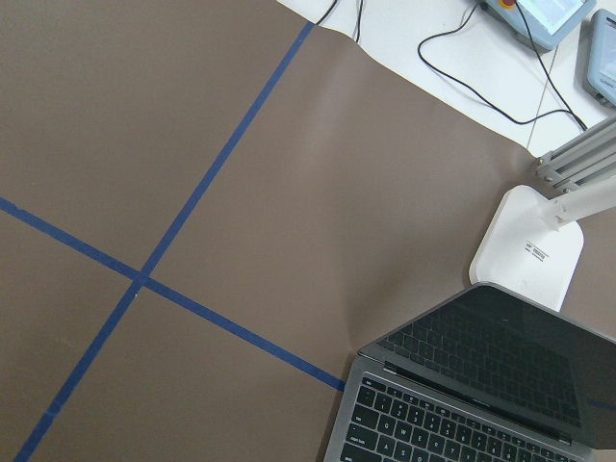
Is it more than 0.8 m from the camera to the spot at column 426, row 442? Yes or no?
No
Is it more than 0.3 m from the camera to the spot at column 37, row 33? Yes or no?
Yes
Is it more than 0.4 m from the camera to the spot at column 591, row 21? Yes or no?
Yes
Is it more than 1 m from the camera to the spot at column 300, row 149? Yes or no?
No
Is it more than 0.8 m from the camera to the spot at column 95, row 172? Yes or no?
No
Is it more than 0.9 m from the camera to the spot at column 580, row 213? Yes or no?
No
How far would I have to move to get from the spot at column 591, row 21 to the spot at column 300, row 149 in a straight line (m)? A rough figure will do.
About 0.79 m apart.
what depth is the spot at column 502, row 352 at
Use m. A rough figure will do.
It's roughly 0.38 m from the lens.
